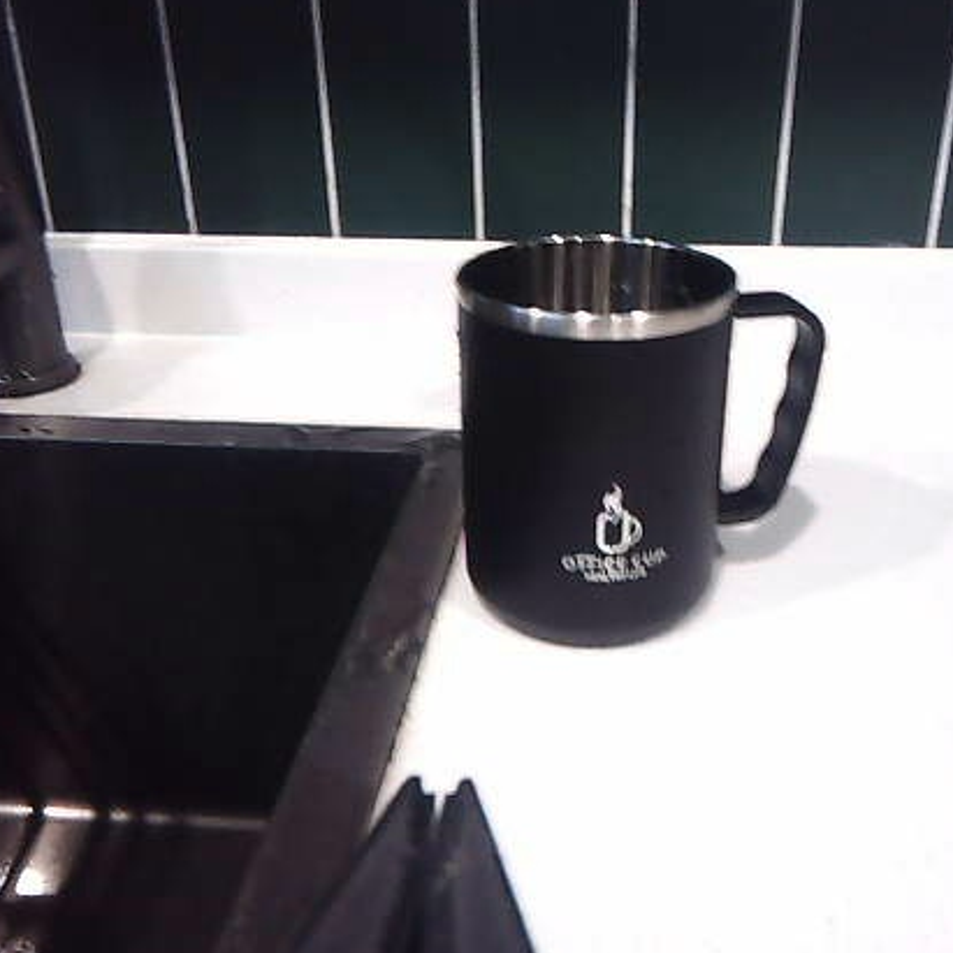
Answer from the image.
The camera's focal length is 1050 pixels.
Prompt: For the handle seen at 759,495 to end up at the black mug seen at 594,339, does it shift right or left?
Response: left

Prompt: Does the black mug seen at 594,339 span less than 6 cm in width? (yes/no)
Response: no

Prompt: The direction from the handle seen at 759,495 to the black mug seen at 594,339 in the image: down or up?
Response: up

